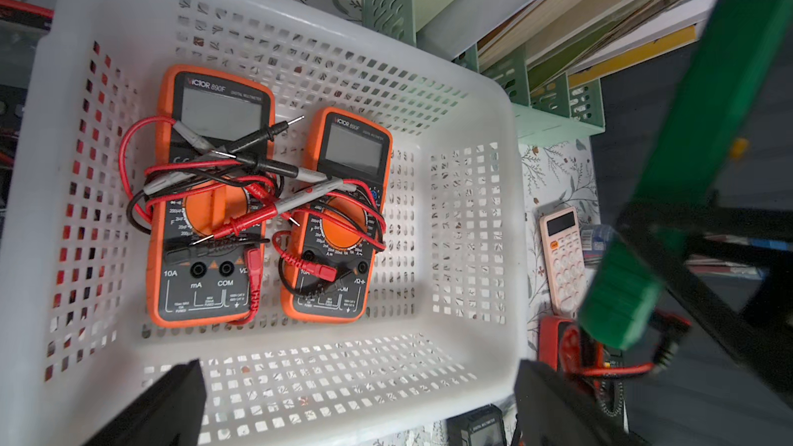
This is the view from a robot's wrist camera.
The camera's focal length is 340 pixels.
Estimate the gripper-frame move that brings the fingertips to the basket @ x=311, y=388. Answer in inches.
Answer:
1.3 in left, 5.6 in down and 3.7 in forward.
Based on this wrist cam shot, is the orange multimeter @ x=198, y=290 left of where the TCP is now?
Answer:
Yep.
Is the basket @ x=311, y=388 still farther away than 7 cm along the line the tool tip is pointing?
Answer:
Yep.
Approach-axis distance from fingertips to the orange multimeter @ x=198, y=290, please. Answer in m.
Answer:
0.116 m.
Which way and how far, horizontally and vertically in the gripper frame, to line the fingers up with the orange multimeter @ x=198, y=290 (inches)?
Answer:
4.3 in left and 3.0 in down.
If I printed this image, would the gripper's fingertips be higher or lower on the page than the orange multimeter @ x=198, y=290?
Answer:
Lower.
